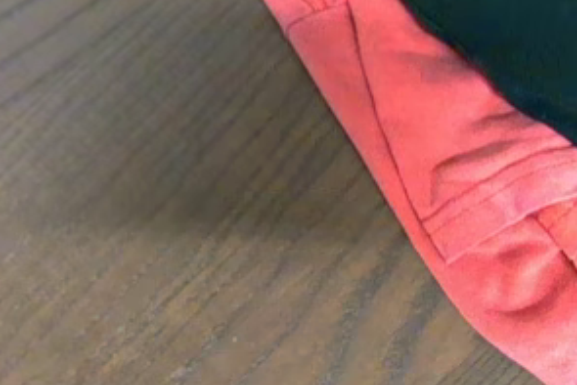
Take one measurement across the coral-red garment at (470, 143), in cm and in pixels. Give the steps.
True size ≈ 5.5 cm
Edges: (393, 208), (514, 108)
Apparent size = sqrt((514 - 393)^2 + (208 - 108)^2) = 157 px
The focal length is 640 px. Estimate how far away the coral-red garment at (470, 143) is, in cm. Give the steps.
Depth = focal length * true size / apparent size = 640 * 5.5 / 157 = 22.4 cm
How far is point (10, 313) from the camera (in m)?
0.244
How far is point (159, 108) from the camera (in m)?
0.251
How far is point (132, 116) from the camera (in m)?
0.251
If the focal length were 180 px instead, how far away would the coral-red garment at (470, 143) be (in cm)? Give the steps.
Depth = focal length * true size / apparent size = 180 * 5.5 / 157 = 6.3 cm
